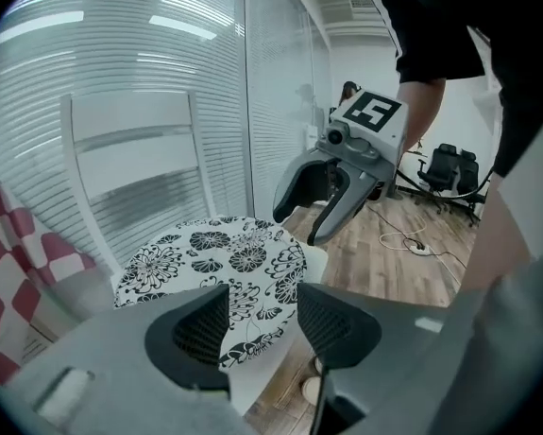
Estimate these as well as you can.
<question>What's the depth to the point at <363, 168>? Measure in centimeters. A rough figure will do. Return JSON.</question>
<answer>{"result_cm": 14}</answer>
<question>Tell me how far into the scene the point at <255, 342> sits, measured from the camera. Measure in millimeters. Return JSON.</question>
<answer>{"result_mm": 149}</answer>
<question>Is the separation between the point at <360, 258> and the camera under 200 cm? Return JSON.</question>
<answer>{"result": true}</answer>
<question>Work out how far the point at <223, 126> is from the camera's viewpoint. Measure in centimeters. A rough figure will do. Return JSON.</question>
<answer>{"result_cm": 54}</answer>
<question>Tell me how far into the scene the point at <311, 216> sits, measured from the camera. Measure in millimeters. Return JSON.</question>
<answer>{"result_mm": 1395}</answer>
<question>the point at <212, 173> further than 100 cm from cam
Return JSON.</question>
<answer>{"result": false}</answer>
